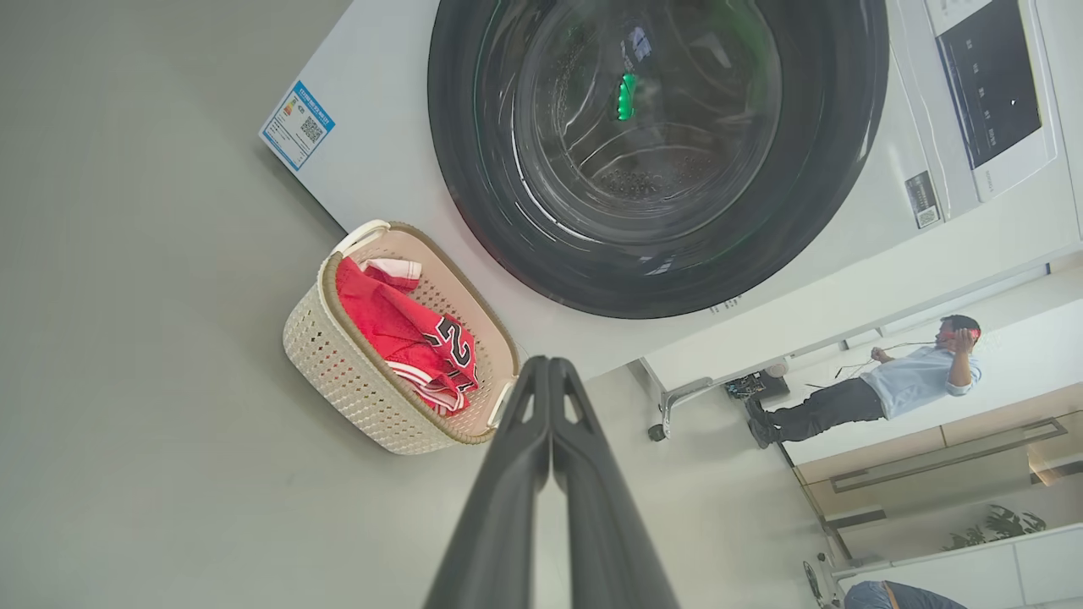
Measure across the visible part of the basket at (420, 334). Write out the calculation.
True size ≈ 25.2 cm
Edges: (342, 413), (471, 285)
Size in the image = sqrt((471 - 342)^2 + (413 - 285)^2) = 182 px
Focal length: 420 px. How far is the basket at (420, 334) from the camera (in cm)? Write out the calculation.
Depth = focal length * true size / size in the image = 420 * 25.2 / 182 = 58.2 cm
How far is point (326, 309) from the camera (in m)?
0.439
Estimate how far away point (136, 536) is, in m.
0.325
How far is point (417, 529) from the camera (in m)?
0.577
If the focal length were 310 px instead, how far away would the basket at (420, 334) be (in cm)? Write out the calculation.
Depth = focal length * true size / size in the image = 310 * 25.2 / 182 = 42.9 cm
